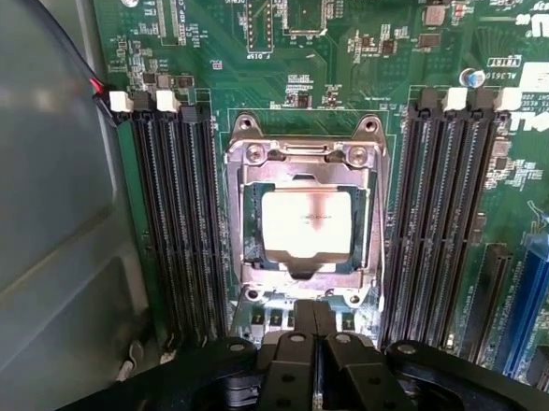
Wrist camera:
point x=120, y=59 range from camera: 16.6 cm
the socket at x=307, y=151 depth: 16.7 cm
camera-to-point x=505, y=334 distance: 20.0 cm
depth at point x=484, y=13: 14.3 cm
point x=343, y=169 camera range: 16.7 cm
